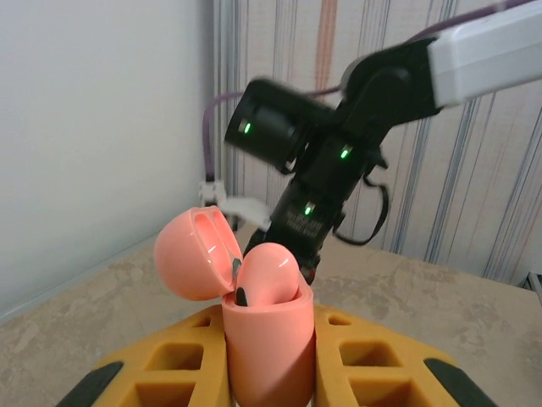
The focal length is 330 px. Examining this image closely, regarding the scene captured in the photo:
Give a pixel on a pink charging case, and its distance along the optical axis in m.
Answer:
(267, 356), 0.068 m

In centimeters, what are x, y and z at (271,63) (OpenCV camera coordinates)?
(0.9, -32.2, 76.9)

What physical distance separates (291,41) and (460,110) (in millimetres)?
378

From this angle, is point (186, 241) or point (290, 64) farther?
point (290, 64)

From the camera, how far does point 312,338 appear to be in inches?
2.86

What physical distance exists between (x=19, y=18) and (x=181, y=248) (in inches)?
23.63

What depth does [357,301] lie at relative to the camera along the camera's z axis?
545 millimetres

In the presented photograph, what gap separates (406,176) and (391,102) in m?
0.506

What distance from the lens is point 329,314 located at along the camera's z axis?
0.082 meters

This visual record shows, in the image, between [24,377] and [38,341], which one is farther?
[38,341]

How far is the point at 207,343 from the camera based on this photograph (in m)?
0.069

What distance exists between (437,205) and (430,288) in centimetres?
19.2

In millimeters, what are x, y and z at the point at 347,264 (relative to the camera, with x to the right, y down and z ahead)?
(156, 124, 645)

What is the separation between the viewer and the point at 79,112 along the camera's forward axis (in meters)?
0.588

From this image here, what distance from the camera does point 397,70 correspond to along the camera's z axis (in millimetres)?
240

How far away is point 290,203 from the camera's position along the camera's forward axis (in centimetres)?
30.1

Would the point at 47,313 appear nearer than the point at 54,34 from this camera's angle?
Yes

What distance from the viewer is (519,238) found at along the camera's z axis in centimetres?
63.8
